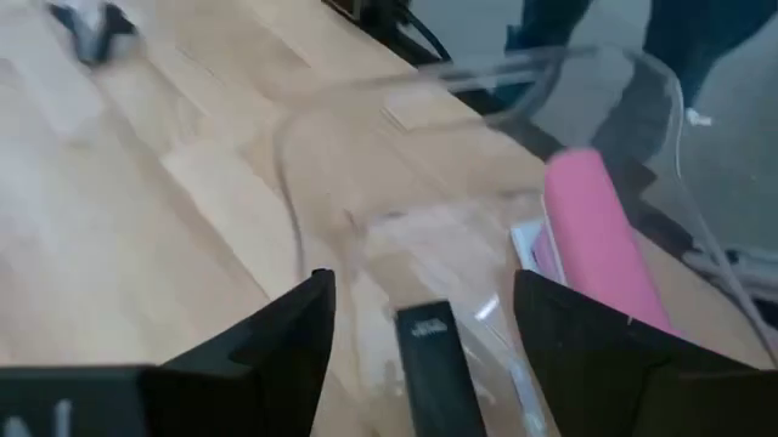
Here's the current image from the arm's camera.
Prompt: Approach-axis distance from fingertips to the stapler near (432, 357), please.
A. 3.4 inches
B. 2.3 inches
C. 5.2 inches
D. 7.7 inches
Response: B

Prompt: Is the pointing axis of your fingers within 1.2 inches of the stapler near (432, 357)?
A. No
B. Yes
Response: A

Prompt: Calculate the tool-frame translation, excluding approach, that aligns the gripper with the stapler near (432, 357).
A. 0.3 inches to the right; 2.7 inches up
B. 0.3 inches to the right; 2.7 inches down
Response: B

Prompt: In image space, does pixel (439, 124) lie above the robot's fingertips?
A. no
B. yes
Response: B

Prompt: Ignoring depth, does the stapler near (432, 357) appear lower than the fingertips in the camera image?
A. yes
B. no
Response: A

